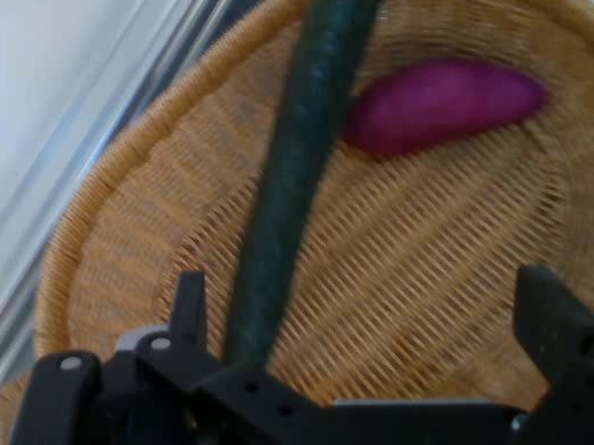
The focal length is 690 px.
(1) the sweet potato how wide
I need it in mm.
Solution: Approx. 49 millimeters
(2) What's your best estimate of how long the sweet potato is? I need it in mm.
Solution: Approx. 105 millimeters
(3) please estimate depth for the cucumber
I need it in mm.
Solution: Approx. 385 millimeters
